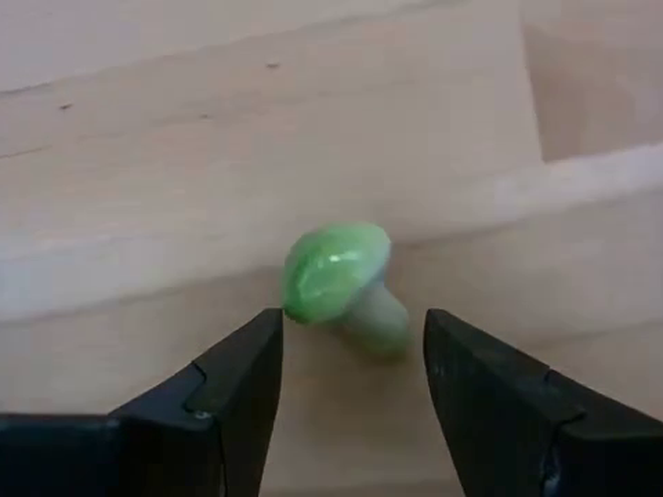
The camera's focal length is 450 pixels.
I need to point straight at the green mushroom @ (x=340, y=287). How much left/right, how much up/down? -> Left by 0.0 in, up by 0.4 in
